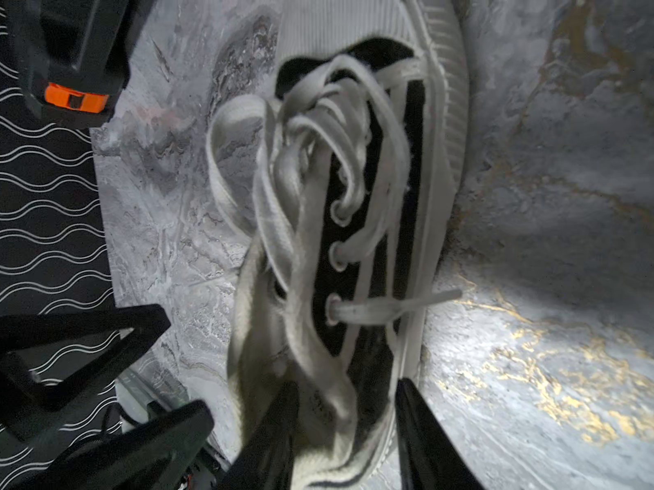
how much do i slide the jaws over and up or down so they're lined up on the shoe I'd say 0.5 cm to the left and 7.5 cm up.
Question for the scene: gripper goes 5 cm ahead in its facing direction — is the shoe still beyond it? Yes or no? No
